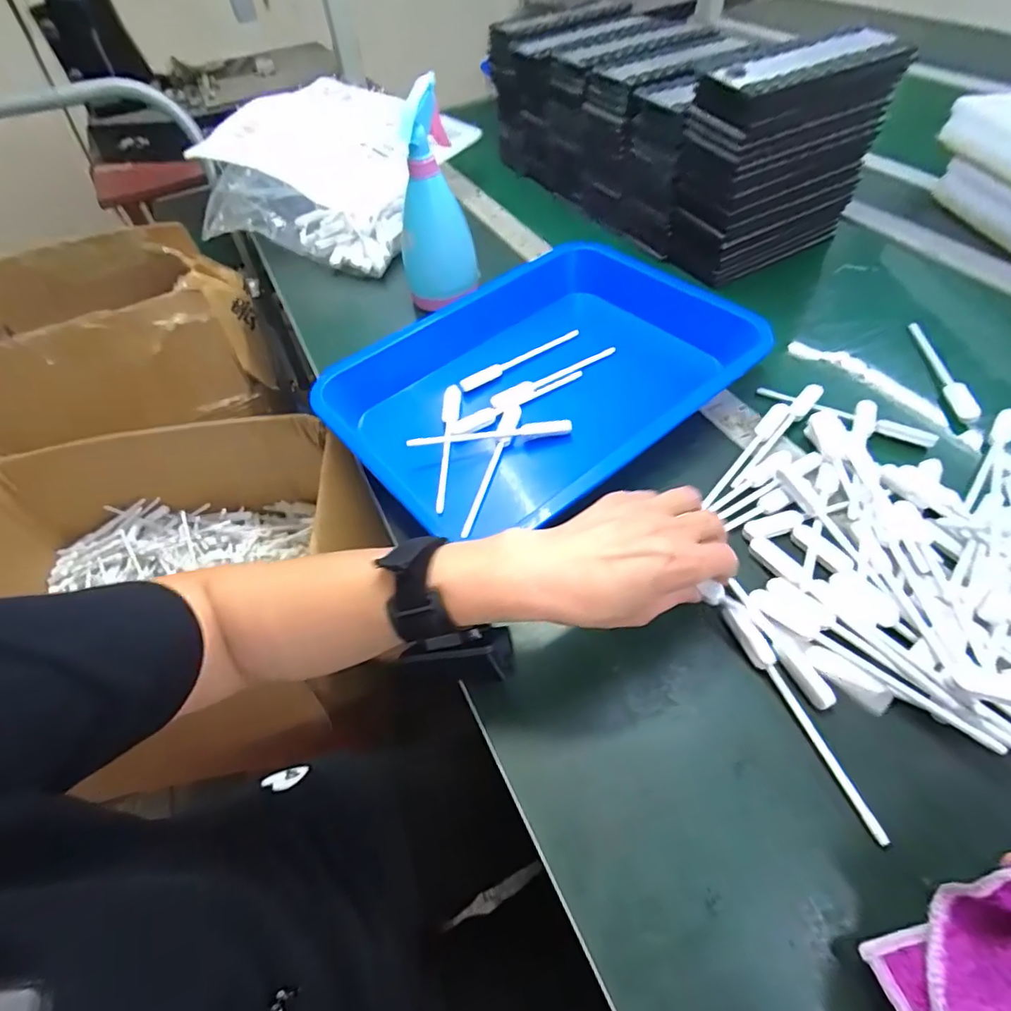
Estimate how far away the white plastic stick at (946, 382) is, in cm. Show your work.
Edges: (913, 322), (974, 424)
Physical span ≈ 11.2 cm
Span in the image = √((974 − 913)² + (424 − 322)²) = 119 px
Focal length ≈ 520 px
Depth = focal length × physical span ÷ span in the image = 520 × 11.2 ÷ 119 = 48.9 cm
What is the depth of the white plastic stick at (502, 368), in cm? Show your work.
Edges: (459, 389), (578, 332)
Physical span ≈ 13.6 cm
Span in the image = √((578 − 459)² + (389 − 332)²) = 132 px
Depth = focal length × physical span ÷ span in the image = 520 × 13.6 ÷ 132 = 53.6 cm
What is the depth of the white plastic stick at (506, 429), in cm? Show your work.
Edges: (514, 404), (468, 537)
Physical span ≈ 12.4 cm
Span in the image = √((514 − 468)² + (537 − 404)²) = 141 px
Depth = focal length × physical span ÷ span in the image = 520 × 12.4 ÷ 141 = 45.7 cm
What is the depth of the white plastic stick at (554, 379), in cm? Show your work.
Edges: (491, 406), (614, 352)
Physical span ≈ 13.2 cm
Span in the image = √((614 − 491)² + (406 − 352)²) = 134 px
Depth = focal length × physical span ÷ span in the image = 520 × 13.2 ÷ 134 = 51.2 cm
